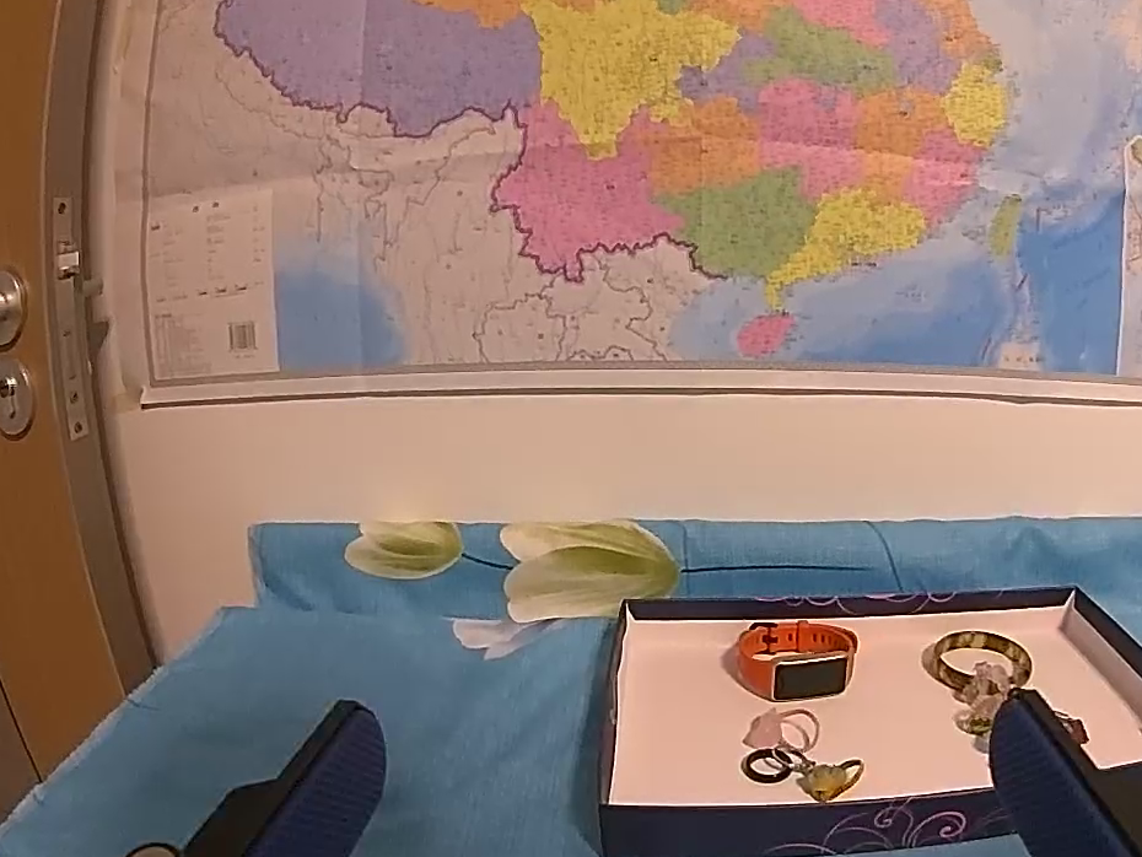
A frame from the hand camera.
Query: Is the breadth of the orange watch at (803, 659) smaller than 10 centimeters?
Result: Yes
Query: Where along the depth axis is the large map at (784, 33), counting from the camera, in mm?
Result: The depth is 439 millimeters.
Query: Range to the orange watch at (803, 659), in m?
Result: Maybe 0.387 meters.
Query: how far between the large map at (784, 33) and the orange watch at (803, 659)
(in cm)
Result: Straight line: 39.9 centimeters.
